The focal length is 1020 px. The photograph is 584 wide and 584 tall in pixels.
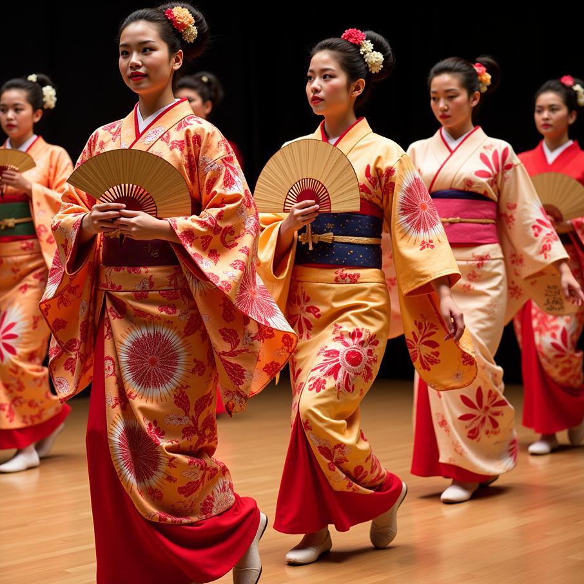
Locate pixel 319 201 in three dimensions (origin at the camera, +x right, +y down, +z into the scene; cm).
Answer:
(8, -28, 310)

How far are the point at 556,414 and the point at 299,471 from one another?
2369 mm

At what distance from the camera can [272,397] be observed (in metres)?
7.16

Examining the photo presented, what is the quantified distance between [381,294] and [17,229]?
2266mm

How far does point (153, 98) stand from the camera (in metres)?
2.63

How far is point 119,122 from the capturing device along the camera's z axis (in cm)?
267

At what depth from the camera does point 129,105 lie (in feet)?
23.7

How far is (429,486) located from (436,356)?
1.07m

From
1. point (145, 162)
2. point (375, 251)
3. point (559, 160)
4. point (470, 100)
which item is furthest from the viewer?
point (559, 160)

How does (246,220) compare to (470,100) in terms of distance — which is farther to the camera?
(470,100)

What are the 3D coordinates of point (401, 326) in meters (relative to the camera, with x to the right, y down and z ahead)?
(0.40, 0.13, 3.75)

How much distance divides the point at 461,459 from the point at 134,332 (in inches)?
72.5

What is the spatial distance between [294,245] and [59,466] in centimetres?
208

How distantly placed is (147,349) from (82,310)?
0.71 feet

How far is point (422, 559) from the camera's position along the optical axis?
3.07m

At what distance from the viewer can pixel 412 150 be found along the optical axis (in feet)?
13.9

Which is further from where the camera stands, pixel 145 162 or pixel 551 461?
pixel 551 461

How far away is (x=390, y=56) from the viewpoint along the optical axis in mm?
3459

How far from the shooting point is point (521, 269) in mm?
4166

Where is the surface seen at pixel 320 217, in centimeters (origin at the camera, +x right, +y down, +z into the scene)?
(9, -23, 316)

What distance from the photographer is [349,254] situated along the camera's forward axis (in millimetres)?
3144

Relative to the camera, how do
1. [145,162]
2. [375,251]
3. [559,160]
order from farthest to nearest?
[559,160]
[375,251]
[145,162]

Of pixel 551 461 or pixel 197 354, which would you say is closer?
pixel 197 354
